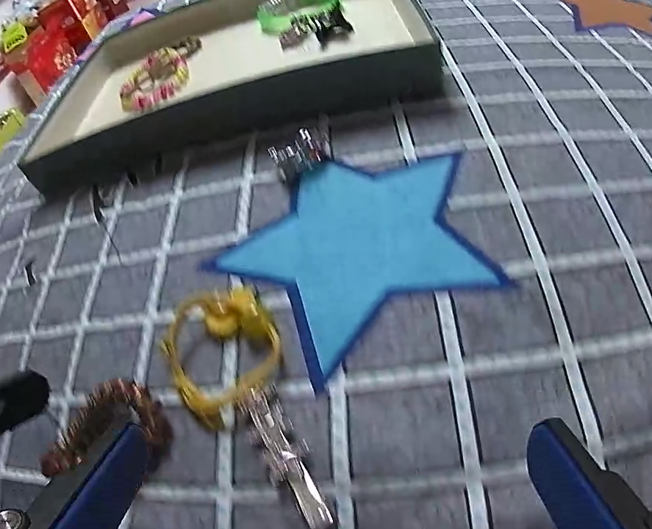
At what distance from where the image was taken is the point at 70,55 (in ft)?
6.736

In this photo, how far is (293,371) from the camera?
0.547ft

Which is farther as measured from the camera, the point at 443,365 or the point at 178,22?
the point at 178,22

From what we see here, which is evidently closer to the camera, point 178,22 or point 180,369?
point 180,369

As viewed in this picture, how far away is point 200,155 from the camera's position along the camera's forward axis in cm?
26.4

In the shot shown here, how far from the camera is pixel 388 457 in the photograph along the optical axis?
140 mm

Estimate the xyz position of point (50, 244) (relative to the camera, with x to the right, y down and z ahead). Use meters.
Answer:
(-0.177, -0.016, 0.252)

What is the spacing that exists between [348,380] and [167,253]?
117 mm

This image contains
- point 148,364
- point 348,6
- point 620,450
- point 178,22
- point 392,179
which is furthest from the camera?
point 178,22

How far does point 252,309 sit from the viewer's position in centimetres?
17.6

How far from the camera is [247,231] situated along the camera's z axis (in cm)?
21.6

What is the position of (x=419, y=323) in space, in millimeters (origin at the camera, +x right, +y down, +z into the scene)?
(35, 22, 167)

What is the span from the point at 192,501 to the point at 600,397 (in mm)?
152

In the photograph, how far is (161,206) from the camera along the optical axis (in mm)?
243

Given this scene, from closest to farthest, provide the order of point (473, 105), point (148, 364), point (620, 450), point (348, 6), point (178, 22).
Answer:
point (620, 450), point (148, 364), point (473, 105), point (348, 6), point (178, 22)

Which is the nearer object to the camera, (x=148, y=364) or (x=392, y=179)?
(x=148, y=364)

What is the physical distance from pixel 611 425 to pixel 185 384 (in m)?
0.159

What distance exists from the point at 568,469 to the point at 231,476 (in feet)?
0.372

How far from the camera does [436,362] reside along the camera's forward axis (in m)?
0.156

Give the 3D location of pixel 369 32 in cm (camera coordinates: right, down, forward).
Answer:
(3.2, -17.8, 31.3)

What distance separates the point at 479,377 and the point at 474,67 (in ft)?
0.681

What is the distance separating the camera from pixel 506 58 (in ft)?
0.866

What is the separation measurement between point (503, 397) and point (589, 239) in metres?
0.083
